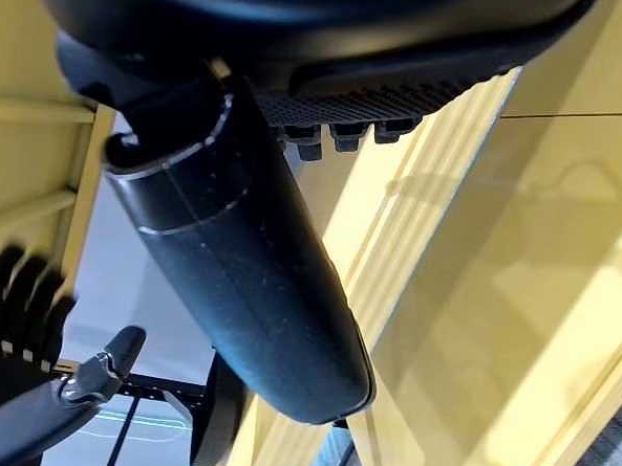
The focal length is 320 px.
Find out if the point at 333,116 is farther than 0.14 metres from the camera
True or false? false
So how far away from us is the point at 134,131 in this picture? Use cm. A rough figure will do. 5
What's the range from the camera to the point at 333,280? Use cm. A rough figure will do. 7
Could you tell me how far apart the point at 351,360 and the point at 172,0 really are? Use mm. 79
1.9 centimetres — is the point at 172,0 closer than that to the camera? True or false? false
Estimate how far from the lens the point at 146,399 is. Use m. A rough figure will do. 0.83
